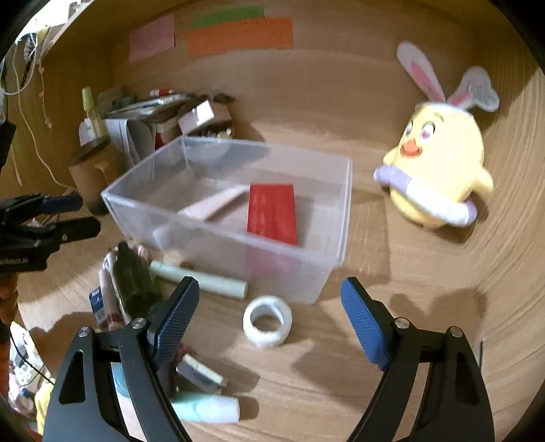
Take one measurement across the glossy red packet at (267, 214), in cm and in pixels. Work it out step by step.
Physical size: about 5.5 cm
Edges: (247, 214), (295, 214)
Size in pixels = 295 - 247 = 48 px
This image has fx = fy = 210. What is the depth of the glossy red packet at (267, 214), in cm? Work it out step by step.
Depth = focal length * physical size / size in pixels = 210 * 5.5 / 48 = 24.1 cm
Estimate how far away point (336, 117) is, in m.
0.32
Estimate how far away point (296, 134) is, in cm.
36.0
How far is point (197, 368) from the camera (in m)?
0.12
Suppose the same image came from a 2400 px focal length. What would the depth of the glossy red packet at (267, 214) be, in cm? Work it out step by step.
Depth = focal length * physical size / size in pixels = 2400 * 5.5 / 48 = 275.0 cm
